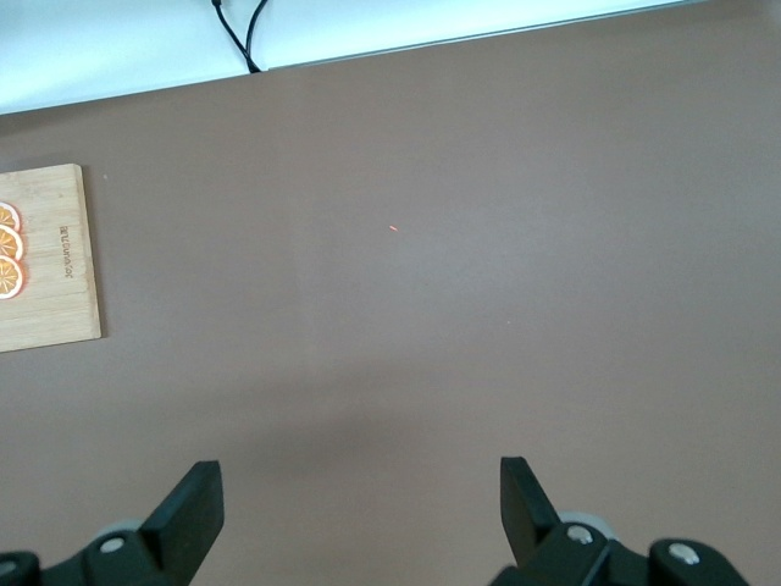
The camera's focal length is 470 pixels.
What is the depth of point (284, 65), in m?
0.63
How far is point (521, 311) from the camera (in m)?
0.62
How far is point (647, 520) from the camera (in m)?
0.60
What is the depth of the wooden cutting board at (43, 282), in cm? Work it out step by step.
True span ≈ 23.7 cm
Edges: (30, 170), (51, 344)
Apparent span = √((51 − 30)² + (344 − 170)²) = 175 px
Depth = focal length × true span ÷ apparent span = 470 × 23.7 ÷ 175 = 63.7 cm
